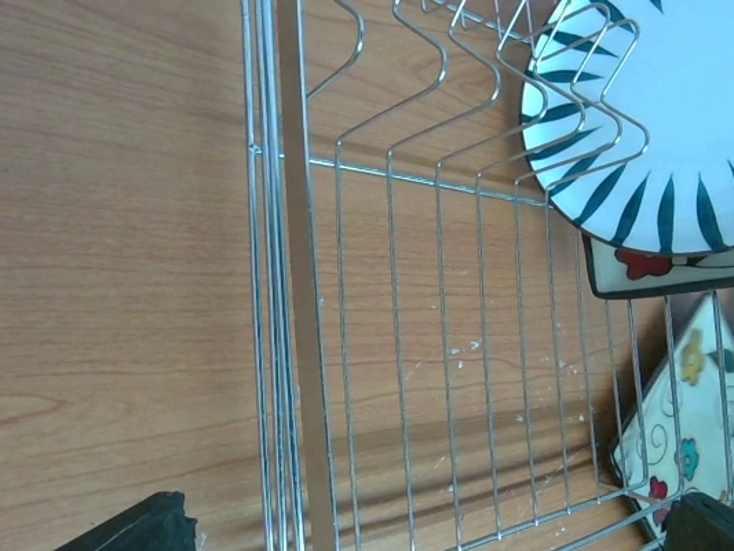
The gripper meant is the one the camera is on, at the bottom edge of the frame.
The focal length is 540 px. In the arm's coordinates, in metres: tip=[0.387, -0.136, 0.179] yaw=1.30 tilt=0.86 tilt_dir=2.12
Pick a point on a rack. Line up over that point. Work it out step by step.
Rack: pixel (449, 385)
Going straight down, the gripper lands at: (185, 463)
Error right in the picture ≈ 0.142 m
Error up in the picture ≈ 0.038 m
Picture right, in the arm's axes = (cos(yaw), sin(yaw)) = (cos(1.30), sin(1.30)) = (0.267, 0.964)
Picture up, in the arm's axes = (-sin(yaw), cos(yaw)) = (-0.964, 0.267)
Move = error right × picture right + error up × picture up = 0.142 × (0.267, 0.964) + 0.038 × (-0.964, 0.267) = (0.001, 0.147) m
New position = tip + move = (0.387, -0.136) + (0.001, 0.147) = (0.388, 0.011) m
Length of the move = √(0.001² + 0.147²) = 0.147 m
Lined up before the move (within 0.02 m)? 0.147 ≥ 0.02, so no
